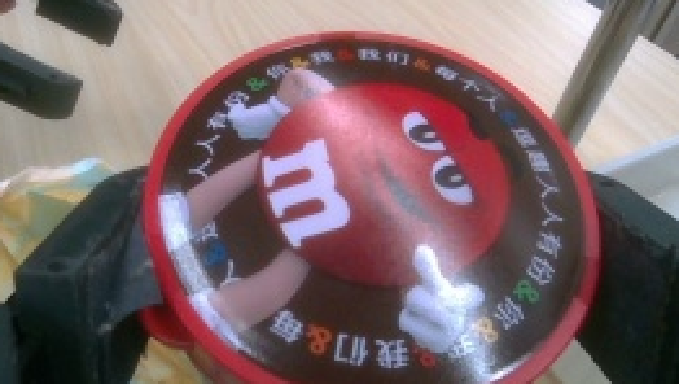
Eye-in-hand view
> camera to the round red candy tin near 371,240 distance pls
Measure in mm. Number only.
76
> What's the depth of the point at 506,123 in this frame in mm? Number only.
90
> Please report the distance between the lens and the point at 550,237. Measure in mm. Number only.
81
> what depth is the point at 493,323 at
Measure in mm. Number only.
73
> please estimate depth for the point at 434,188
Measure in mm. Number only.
82
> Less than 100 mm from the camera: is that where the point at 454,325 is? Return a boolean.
true
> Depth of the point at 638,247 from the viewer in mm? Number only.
78
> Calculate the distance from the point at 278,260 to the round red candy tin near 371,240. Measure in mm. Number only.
13
